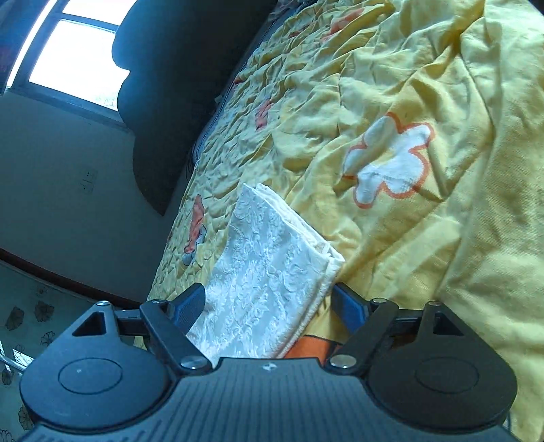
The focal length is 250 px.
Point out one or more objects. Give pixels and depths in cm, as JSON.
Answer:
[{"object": "pants", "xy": [269, 272], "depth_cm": 18.0}, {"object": "quilt", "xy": [391, 85], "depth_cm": 14.8}]

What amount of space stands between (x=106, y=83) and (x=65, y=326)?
1509 mm

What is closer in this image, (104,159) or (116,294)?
(104,159)

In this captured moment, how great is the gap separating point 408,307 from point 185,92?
1490 millimetres

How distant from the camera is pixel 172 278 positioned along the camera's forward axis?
543mm

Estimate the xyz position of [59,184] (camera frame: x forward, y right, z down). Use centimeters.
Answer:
(119.8, -132.5, -26.4)

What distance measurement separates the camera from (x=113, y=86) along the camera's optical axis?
1149 millimetres

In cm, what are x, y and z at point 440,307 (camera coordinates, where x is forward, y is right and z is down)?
(7.8, 6.6, 3.2)

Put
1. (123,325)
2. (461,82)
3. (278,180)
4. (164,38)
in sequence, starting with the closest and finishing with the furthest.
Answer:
(123,325), (461,82), (278,180), (164,38)

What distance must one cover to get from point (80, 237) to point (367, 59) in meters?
1.81

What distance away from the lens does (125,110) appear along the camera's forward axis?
1.17 meters

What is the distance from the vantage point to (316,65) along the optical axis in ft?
0.86

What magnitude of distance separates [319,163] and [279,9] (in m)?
1.23

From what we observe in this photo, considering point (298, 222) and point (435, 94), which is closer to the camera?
point (435, 94)

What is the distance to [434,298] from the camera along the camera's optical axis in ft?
0.32

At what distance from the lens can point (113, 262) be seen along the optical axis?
1.51 meters

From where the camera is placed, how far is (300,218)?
0.20 meters

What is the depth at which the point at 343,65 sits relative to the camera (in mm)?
207
